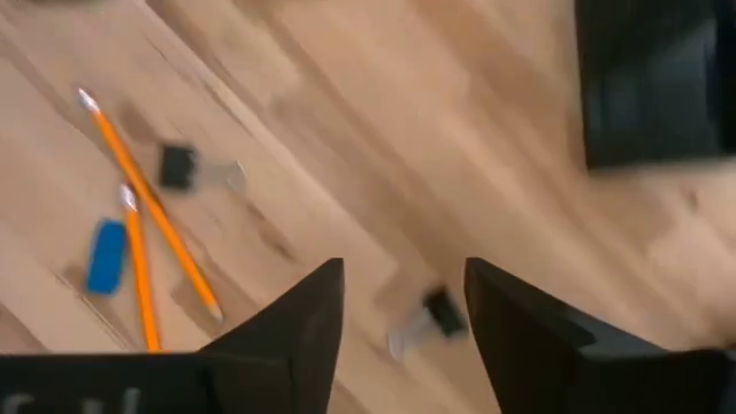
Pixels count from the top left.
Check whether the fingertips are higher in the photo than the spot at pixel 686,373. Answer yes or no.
Yes
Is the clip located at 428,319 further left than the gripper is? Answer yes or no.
No
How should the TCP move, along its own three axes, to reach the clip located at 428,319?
Right: 27 mm; down: 111 mm; forward: 122 mm
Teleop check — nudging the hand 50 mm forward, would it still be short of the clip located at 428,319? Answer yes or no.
Yes
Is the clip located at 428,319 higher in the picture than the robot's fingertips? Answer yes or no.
No
